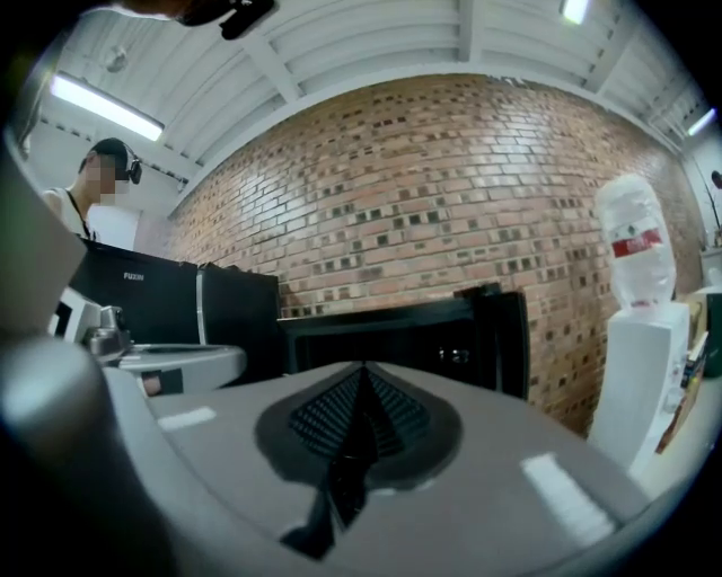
Can you tell if point (251, 160) is more than 90 inches away from the camera? Return JSON. -> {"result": false}
What depth does the camera see point (425, 205) at? I need it in inches. Return JSON. -> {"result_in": 23.2}
Say the depth of point (487, 180). I need it in inches. Return JSON. -> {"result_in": 20.7}
Which one is more in the foreground, point (385, 183) or point (278, 172)? Return JSON. -> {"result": "point (385, 183)"}
